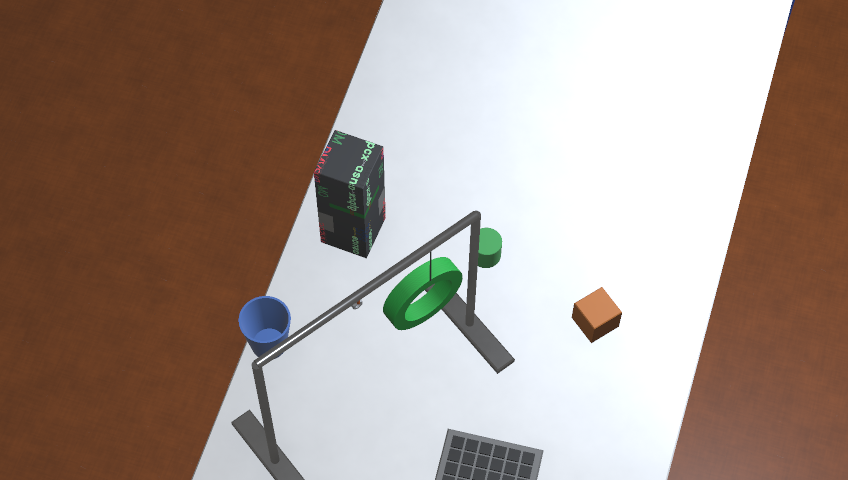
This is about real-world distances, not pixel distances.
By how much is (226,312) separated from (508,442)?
3.646 feet

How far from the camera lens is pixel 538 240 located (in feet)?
8.089

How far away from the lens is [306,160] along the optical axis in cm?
345.8

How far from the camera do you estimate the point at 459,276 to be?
7.338 ft

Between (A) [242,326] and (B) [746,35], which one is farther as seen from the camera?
(B) [746,35]

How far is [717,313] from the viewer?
330.0 cm

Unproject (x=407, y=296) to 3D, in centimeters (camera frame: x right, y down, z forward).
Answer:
(-2.1, 7.1, 218.3)

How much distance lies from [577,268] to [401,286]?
0.354 m

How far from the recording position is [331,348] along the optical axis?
7.823 feet

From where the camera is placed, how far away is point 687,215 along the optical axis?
2486 millimetres

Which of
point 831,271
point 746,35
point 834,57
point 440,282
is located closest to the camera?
point 440,282

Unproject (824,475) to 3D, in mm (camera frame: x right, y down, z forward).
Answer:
(723, 425, 3146)

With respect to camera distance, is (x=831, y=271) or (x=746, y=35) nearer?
(x=746, y=35)

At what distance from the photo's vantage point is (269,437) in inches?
87.01

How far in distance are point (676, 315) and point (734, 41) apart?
18.69 inches

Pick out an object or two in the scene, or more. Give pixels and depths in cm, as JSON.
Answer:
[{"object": "box", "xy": [350, 193], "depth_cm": 230.2}]

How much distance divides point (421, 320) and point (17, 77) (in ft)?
5.201

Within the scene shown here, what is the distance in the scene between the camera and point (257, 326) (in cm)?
238.0
